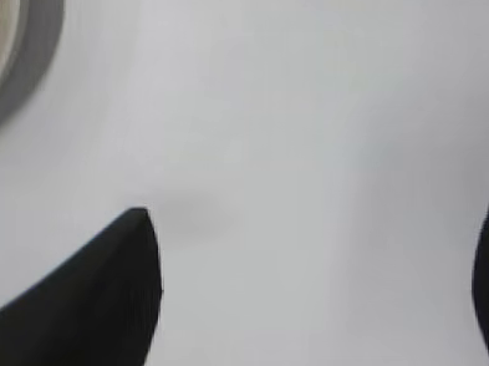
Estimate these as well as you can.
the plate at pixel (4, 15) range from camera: 0.318 m
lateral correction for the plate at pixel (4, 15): 0.159 m to the left
